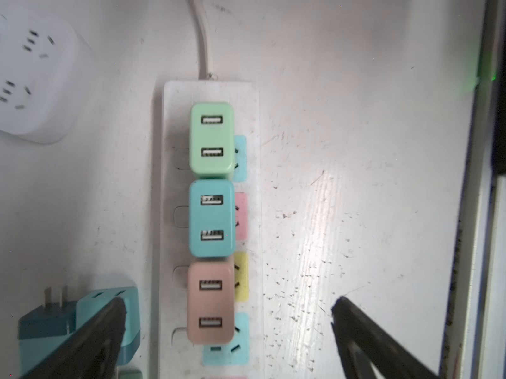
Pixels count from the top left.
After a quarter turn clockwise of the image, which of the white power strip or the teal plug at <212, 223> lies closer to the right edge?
The white power strip
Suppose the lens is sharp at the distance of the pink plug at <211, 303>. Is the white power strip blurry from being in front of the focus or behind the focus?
Behind the focus
